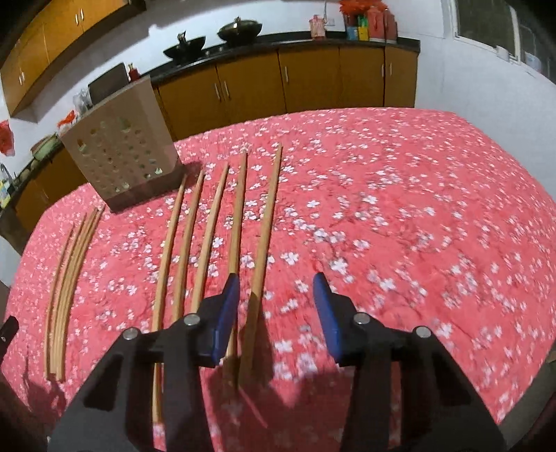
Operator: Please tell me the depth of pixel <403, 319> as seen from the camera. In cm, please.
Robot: Depth: 11.4cm.
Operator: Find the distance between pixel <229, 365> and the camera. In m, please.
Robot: Depth: 0.113m.
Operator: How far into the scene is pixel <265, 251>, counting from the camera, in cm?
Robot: Looks like 16.6cm.
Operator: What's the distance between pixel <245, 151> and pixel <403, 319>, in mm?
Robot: Estimated: 267mm.
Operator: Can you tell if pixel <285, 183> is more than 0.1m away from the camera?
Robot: Yep.
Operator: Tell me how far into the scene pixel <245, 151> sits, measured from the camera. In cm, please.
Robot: Estimated at 27.9cm.
